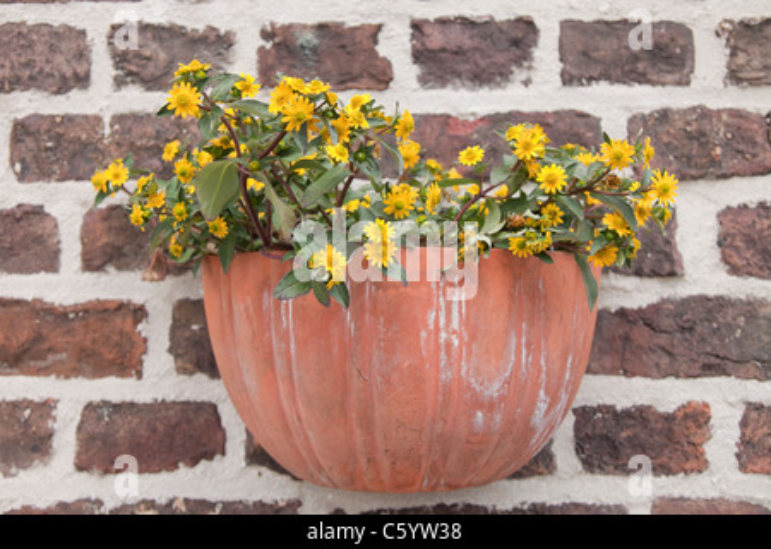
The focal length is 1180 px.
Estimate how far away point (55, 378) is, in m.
1.247
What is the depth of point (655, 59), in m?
1.272
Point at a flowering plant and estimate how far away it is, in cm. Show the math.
Location: (376, 210)
Edges: (98, 174), (669, 210)
Span in the image = sqrt((669 - 98)^2 + (210 - 174)^2) = 572 px
Physical span ≈ 51.0 cm
Depth = focal length * physical span / span in the image = 1180 * 51.0 / 572 = 105.2 cm
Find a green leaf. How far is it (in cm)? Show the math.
Location: (281, 213)
Edges: (268, 180), (290, 239)
Span in the image = sqrt((290 - 268)^2 + (239 - 180)^2) = 63 px
Physical span ≈ 5.3 cm
Depth = focal length * physical span / span in the image = 1180 * 5.3 / 63 = 99.3 cm
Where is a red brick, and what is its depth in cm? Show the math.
Location: (686, 340)
Edges: (595, 343), (770, 335)
Span in the image = sqrt((770 - 595)^2 + (343 - 335)^2) = 175 px
Physical span ≈ 18.6 cm
Depth = focal length * physical span / span in the image = 1180 * 18.6 / 175 = 125.4 cm
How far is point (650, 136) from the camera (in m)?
1.262
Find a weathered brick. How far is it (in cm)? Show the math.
Location: (485, 127)
Edges: (415, 138), (598, 126)
Span in the image = sqrt((598 - 415)^2 + (138 - 126)^2) = 183 px
Physical span ≈ 19.7 cm
Depth = focal length * physical span / span in the image = 1180 * 19.7 / 183 = 127.0 cm
